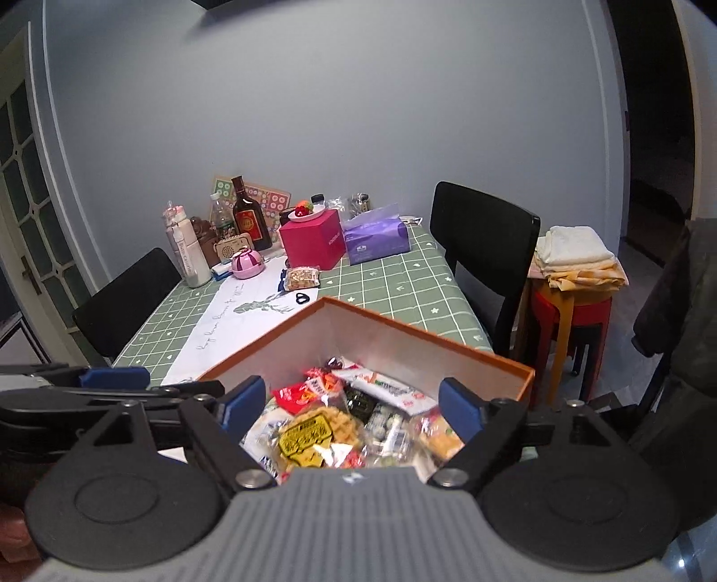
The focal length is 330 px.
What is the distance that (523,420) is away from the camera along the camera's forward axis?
0.262 feet

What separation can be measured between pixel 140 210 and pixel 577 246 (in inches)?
57.99

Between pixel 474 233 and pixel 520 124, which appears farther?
pixel 520 124

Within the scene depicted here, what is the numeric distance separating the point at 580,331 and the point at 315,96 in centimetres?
106.6

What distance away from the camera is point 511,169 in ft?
3.195

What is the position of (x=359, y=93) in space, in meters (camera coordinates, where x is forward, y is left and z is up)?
(0.870, -0.019, 0.626)

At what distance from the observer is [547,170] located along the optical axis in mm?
966

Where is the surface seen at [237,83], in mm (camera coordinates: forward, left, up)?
(839, 358, 679)

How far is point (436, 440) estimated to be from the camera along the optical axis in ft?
0.871

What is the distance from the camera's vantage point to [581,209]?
1.030 metres

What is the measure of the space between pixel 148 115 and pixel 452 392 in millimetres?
1244

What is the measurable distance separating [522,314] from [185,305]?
3.444ft

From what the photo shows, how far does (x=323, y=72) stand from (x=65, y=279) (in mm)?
1609

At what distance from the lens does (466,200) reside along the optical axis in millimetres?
757

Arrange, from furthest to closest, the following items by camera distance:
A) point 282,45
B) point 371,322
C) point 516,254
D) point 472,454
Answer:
1. point 282,45
2. point 516,254
3. point 371,322
4. point 472,454

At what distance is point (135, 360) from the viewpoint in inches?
25.50

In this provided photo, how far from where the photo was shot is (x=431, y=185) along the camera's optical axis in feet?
3.318

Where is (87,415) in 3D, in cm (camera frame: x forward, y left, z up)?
(8.7, 9.4, -4.0)

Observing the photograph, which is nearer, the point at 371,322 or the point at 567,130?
the point at 371,322

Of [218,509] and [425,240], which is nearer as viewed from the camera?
[218,509]

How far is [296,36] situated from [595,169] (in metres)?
1.132

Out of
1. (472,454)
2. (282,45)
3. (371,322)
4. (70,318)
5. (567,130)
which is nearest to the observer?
(472,454)

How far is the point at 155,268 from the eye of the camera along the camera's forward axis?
952 millimetres
